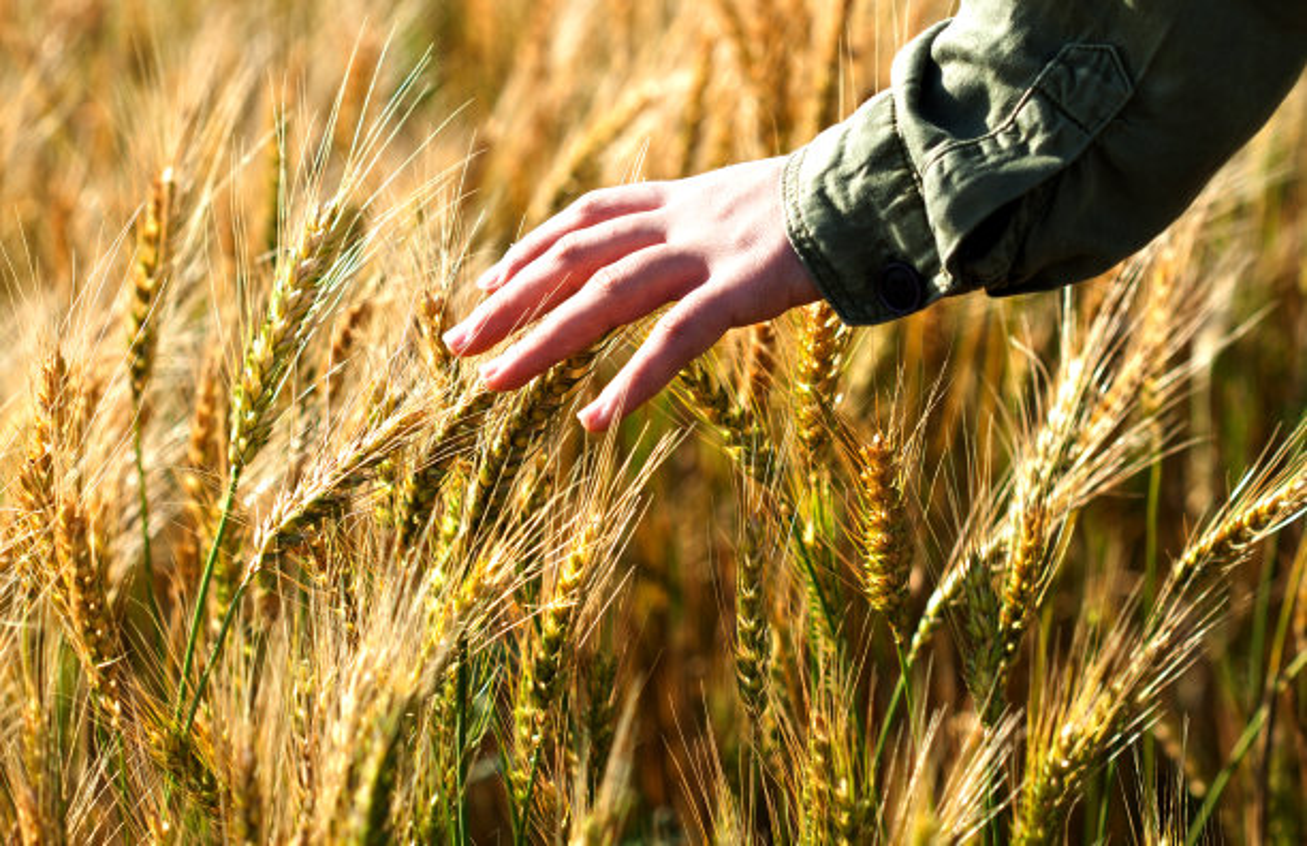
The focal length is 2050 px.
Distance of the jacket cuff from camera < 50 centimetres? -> no
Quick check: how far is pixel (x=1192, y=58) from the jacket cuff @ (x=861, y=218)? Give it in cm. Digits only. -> 18.1
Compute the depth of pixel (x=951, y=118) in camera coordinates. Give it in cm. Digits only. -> 105.8
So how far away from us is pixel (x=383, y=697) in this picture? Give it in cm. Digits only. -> 93.9
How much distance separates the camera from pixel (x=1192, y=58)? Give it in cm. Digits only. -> 100.3
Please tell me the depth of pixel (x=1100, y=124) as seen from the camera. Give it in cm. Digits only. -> 101.9
